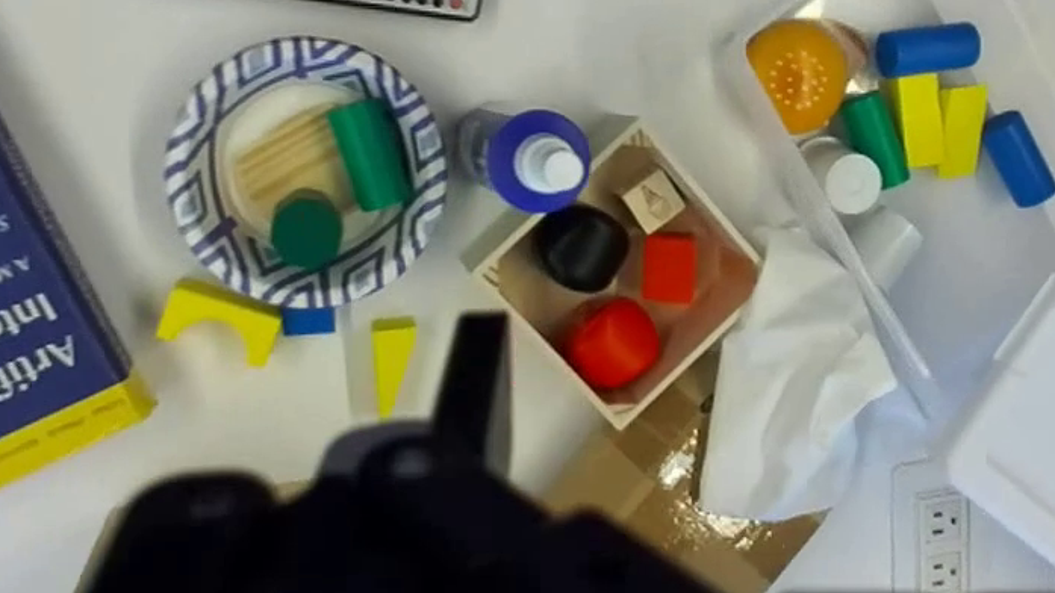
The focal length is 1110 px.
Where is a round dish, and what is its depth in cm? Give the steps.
Location: (303, 59)
Endpoints: (207, 75), (403, 271)
Size in pixels = sqrt((403 - 207)^2 + (271 - 75)^2) = 277 px
True size ≈ 15.1 cm
Depth = focal length * true size / size in pixels = 1110 * 15.1 / 277 = 60.5 cm
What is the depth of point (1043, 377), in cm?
66.0
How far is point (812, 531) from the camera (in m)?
0.73
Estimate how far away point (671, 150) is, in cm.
71.4
